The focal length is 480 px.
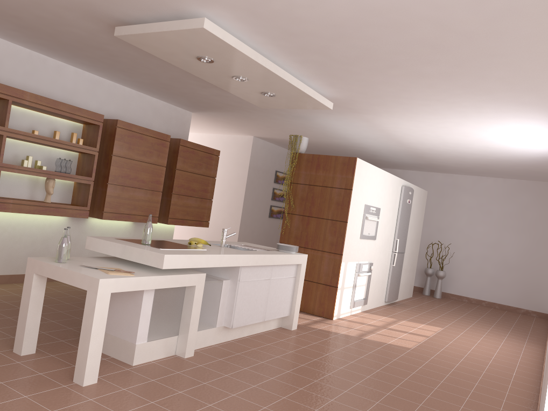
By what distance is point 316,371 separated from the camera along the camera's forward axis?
377 cm

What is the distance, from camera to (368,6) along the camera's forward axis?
286 cm

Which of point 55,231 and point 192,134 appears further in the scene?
point 192,134

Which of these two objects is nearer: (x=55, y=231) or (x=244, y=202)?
(x=55, y=231)

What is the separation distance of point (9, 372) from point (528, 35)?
3.76 meters

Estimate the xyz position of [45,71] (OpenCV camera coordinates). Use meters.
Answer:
(-2.49, -1.46, 5.20)

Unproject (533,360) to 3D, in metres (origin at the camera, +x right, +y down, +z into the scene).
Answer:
(2.85, 1.71, 5.26)

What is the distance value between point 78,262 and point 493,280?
8179mm

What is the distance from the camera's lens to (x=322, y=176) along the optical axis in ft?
19.8

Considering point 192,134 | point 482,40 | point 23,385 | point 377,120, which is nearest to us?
point 23,385

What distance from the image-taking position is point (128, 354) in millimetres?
3321

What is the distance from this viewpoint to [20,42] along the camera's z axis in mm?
4801

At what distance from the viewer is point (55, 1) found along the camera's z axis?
3.56m

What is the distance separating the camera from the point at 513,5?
2587 mm

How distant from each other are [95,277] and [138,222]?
3323 millimetres

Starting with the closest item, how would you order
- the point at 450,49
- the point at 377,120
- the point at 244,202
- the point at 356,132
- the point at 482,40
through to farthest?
1. the point at 482,40
2. the point at 450,49
3. the point at 377,120
4. the point at 356,132
5. the point at 244,202

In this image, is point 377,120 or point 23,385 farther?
point 377,120

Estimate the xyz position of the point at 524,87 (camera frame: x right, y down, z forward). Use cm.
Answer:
(203, -96, 388)

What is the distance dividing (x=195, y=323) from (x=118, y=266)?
733mm

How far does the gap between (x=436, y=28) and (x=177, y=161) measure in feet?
14.2

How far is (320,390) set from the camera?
3.37m

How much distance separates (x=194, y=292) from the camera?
3.62 metres

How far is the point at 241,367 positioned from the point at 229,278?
817 mm
